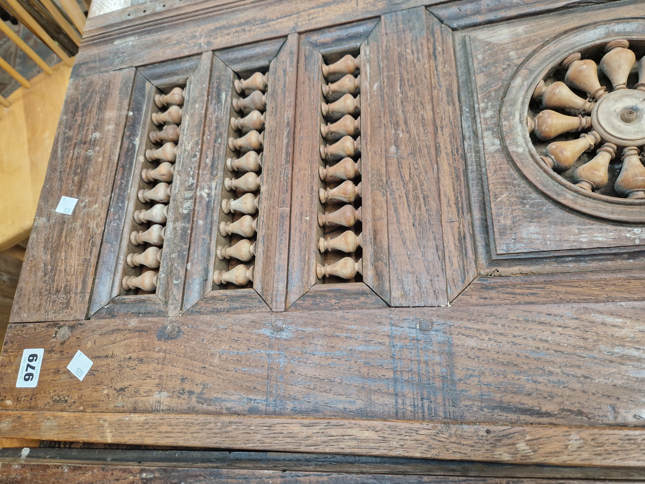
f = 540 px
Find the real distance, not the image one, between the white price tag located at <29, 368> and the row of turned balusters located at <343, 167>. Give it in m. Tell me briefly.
Around 0.353 metres, point to point.
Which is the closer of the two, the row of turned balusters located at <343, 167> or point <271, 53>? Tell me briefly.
That's the row of turned balusters located at <343, 167>.
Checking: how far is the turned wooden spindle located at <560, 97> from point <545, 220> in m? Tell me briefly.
Best guess: 0.116 metres.
